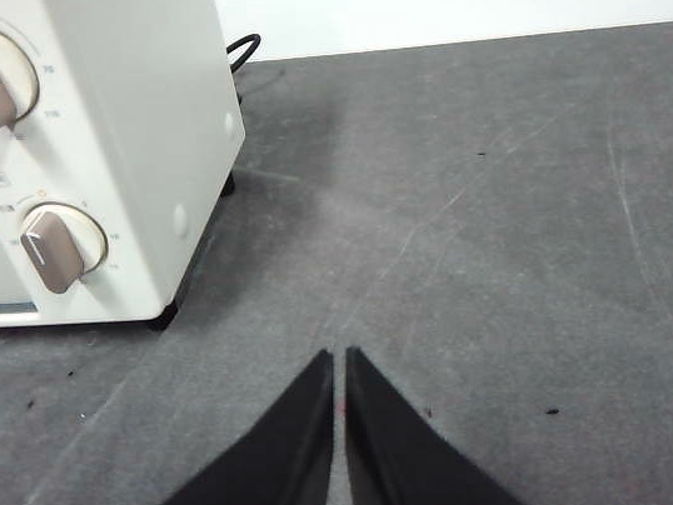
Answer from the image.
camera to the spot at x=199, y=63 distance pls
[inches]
roughly 13.4 in
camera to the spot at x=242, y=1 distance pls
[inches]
roughly 25.2 in
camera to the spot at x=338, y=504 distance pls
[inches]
roughly 8.7 in
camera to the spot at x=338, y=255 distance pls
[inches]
roughly 13.8 in
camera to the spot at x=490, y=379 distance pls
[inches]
roughly 10.3 in
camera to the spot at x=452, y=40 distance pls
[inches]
roughly 25.7 in
